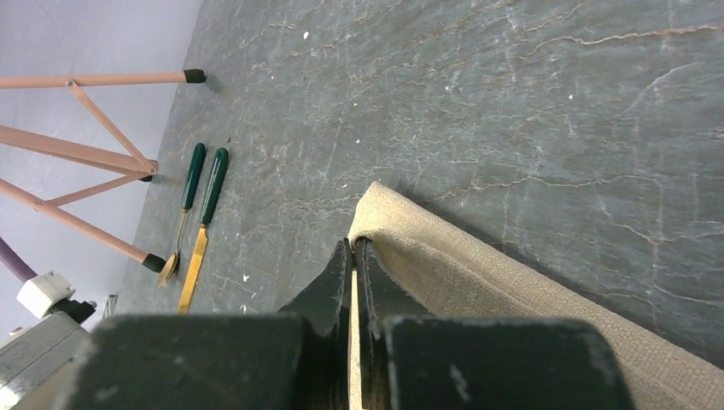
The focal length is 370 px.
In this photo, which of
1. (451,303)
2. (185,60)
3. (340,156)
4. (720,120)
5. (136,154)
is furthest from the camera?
(185,60)

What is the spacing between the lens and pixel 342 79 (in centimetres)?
24.5

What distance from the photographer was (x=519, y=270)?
12.7 centimetres

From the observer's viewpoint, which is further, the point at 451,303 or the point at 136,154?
the point at 136,154

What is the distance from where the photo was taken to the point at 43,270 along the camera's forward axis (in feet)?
2.362

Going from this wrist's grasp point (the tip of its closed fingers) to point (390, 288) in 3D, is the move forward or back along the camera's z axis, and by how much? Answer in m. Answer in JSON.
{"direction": "back", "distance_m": 0.055}

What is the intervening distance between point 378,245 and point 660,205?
0.331 ft

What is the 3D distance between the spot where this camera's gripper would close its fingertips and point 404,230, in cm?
2.5

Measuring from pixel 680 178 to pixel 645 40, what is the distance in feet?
0.151

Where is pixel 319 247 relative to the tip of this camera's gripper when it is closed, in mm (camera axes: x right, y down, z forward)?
(-23, 8, 78)

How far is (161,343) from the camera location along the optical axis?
33mm

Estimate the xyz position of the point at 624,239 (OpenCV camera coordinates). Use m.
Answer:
(0.079, 0.010, 0.109)

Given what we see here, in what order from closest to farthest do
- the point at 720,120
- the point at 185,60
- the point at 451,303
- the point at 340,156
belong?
1. the point at 720,120
2. the point at 451,303
3. the point at 340,156
4. the point at 185,60

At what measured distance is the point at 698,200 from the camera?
98 mm

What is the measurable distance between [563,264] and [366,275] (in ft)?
0.220

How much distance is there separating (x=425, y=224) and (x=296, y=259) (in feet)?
0.384

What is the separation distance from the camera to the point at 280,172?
287 mm

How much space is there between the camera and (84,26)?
626mm

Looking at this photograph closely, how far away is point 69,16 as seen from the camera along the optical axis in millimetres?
612

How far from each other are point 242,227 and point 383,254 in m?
0.195

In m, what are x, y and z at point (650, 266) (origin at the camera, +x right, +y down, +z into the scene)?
(0.082, 0.017, 0.103)

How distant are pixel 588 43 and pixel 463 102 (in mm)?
51

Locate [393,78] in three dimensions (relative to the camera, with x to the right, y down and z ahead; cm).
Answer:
(1.8, -7.1, 20.5)

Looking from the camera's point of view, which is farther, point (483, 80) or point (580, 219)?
point (483, 80)

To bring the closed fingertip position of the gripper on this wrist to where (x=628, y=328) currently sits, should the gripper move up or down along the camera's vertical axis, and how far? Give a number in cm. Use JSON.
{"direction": "down", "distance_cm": 1.7}

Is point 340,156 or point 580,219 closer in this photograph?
point 580,219

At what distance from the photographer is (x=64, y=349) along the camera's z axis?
180mm
